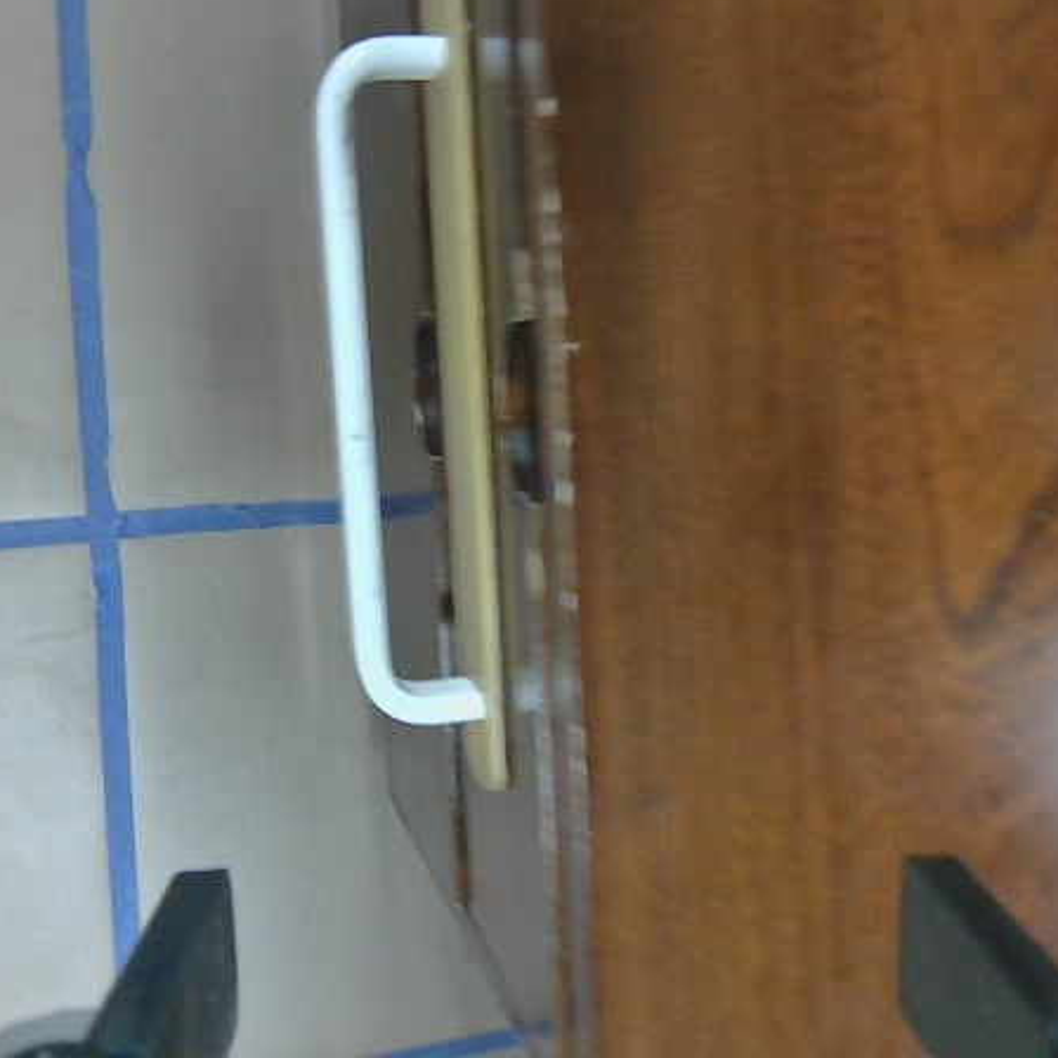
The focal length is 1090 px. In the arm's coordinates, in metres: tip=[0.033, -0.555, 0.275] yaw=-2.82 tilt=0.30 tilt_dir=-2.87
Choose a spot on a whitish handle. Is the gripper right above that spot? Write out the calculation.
Whitish handle: pixel (397, 55)
Going straight down, the gripper lands at: (377, 662)
Offset right in the image ≈ 0.009 m
Offset up in the image ≈ 0.149 m
Image right, in the arm's axes = (cos(yaw), sin(yaw)) = (cos(-2.82), sin(-2.82)) = (-0.949, -0.316)
Image up, in the arm's axes = (-sin(yaw), cos(yaw)) = (0.316, -0.949)
Move = offset right · image right + offset up · image up = 0.009 · (-0.949, -0.316) + 0.149 · (0.316, -0.949) = (0.039, -0.144) m
Goal = tip + move = (0.033, -0.555) + (0.039, -0.144) = (0.072, -0.699) m
Length of the move = √(0.039² + (-0.144)²) = 0.149 m
Lined up (within 0.02 m)? 0.149 ≥ 0.02, so no
